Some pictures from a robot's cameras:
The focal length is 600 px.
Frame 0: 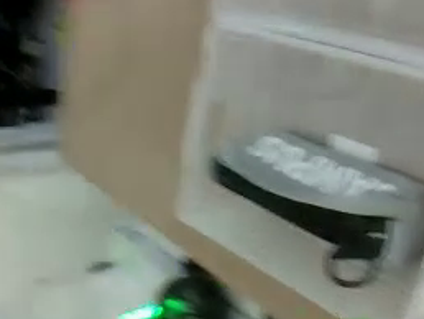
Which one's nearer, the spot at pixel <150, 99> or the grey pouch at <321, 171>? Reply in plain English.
Out of the spot at pixel <150, 99> and the grey pouch at <321, 171>, closest to the camera is the grey pouch at <321, 171>.

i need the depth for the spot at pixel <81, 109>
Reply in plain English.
The image puts the spot at pixel <81, 109> at a depth of 0.927 m.

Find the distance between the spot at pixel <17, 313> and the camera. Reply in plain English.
The spot at pixel <17, 313> is at a depth of 0.837 m.

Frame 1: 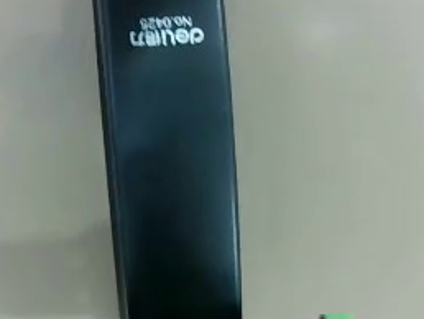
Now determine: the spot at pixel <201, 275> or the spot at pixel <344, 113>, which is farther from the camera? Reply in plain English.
Seen from the camera, of the spot at pixel <201, 275> and the spot at pixel <344, 113> the further one is the spot at pixel <344, 113>.

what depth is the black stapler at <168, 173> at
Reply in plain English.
The image puts the black stapler at <168, 173> at a depth of 0.129 m.

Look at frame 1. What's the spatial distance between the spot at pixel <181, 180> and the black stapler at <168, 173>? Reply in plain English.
The estimated distance from the black stapler at <168, 173> to the spot at pixel <181, 180> is 0.003 m.

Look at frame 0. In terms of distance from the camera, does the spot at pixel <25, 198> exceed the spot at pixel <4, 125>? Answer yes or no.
no

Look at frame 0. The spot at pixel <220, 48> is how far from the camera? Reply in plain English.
The z-distance from the camera to the spot at pixel <220, 48> is 0.587 m.

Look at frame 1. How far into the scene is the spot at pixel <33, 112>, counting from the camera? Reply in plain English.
Relative to the camera, the spot at pixel <33, 112> sits at a depth of 0.163 m.

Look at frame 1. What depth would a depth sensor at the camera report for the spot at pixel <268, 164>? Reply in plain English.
The range from the camera to the spot at pixel <268, 164> is 0.181 m.

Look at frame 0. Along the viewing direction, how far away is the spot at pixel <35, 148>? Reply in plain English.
In camera coordinates, the spot at pixel <35, 148> has a depth of 2.191 m.

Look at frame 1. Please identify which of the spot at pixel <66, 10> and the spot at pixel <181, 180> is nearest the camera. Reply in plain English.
Looking at the spot at pixel <66, 10> and the spot at pixel <181, 180>, what sits nearer the lens is the spot at pixel <181, 180>.

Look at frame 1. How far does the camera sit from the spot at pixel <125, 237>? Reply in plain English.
The image puts the spot at pixel <125, 237> at a depth of 0.130 m.

